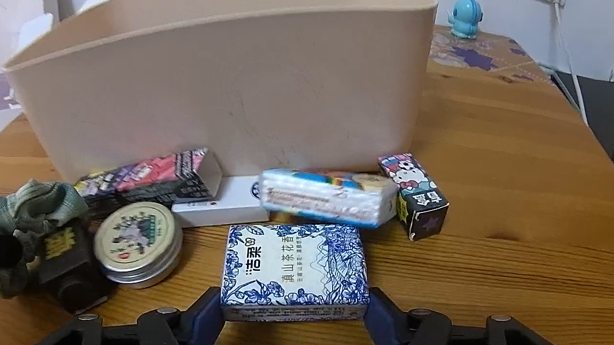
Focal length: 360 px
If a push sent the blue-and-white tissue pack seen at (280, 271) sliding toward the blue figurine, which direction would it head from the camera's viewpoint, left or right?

Right

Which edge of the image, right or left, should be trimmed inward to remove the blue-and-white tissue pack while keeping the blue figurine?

Left

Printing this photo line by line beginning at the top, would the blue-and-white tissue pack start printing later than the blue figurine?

Yes

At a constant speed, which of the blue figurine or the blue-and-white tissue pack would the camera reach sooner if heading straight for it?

The blue-and-white tissue pack

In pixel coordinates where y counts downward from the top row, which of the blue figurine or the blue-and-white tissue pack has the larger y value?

The blue-and-white tissue pack

